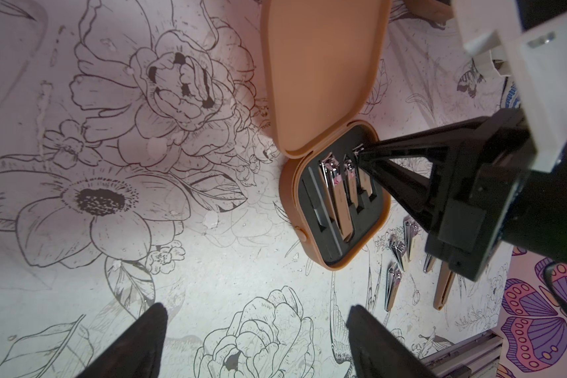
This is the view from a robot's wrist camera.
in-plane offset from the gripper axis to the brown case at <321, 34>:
4.3 centimetres right, 11.0 centimetres up
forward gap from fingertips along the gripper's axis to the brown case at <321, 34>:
12.0 centimetres
